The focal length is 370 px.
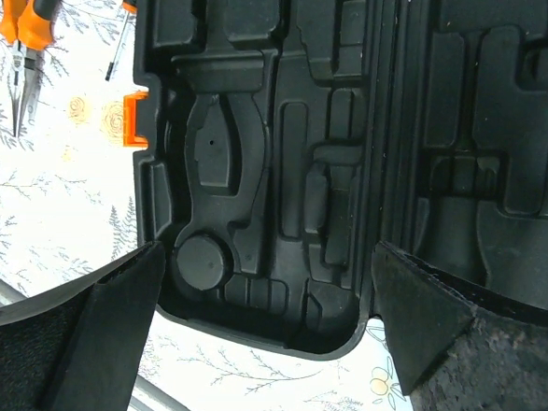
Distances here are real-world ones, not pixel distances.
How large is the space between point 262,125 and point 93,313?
152mm

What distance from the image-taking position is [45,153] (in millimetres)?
299

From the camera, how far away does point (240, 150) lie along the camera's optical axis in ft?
0.72

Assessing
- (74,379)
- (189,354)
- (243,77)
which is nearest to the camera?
(74,379)

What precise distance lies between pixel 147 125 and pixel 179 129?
2.0cm

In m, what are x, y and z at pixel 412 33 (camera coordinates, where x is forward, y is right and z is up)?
(0.164, 0.062, 0.078)

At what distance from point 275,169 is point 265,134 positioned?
0.070 ft

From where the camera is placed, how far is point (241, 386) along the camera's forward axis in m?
0.25

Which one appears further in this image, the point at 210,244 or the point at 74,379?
the point at 210,244

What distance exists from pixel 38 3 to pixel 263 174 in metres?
0.22

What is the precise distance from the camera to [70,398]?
8.0 centimetres

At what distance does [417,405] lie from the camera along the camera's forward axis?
0.10 m

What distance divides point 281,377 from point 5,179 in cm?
29.3

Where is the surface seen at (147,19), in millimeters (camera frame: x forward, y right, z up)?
(212, -75, 110)

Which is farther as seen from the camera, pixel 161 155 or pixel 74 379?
pixel 161 155

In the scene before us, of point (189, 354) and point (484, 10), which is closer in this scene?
point (484, 10)

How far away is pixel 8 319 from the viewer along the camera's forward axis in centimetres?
6.9

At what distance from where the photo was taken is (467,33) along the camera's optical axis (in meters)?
0.16

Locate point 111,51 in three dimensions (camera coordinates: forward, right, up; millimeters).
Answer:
(264, -120, 113)

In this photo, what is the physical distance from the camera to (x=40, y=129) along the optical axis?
299 millimetres

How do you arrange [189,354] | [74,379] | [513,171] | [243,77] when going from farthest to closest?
[189,354], [243,77], [513,171], [74,379]

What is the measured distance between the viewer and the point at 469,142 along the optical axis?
0.541 feet
